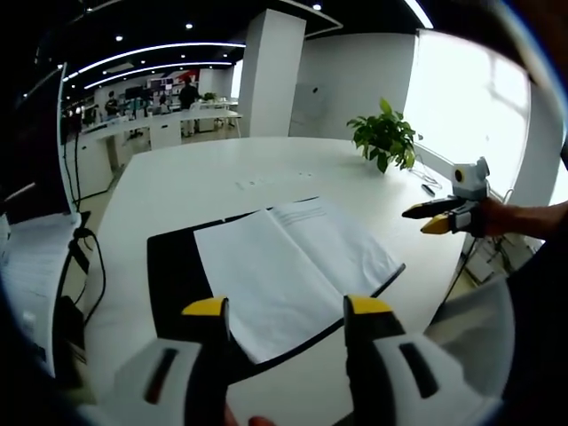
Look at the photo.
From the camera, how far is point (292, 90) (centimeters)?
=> 258.4 centimeters.
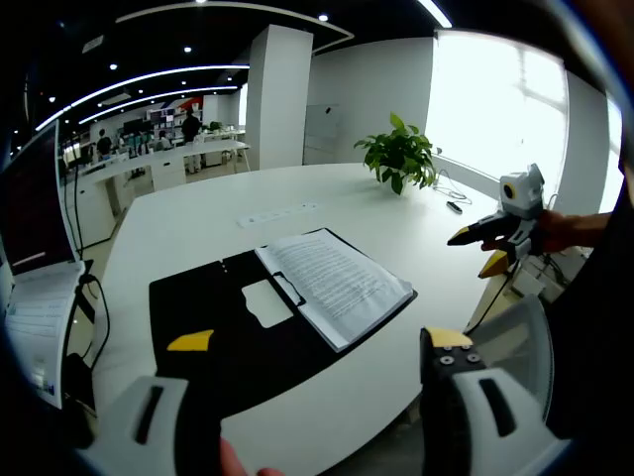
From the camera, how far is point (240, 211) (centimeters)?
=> 65.4 centimeters.
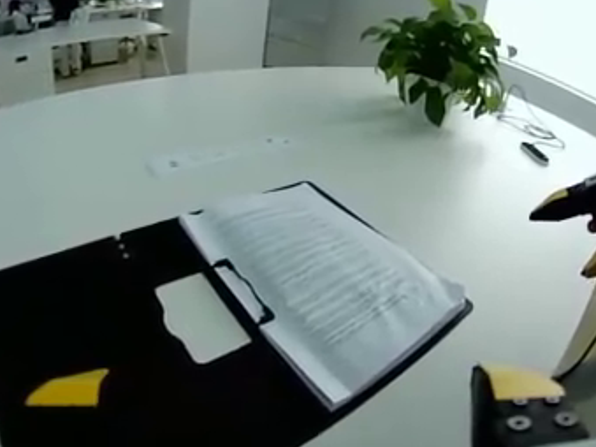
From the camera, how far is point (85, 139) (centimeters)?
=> 63.0 centimeters.
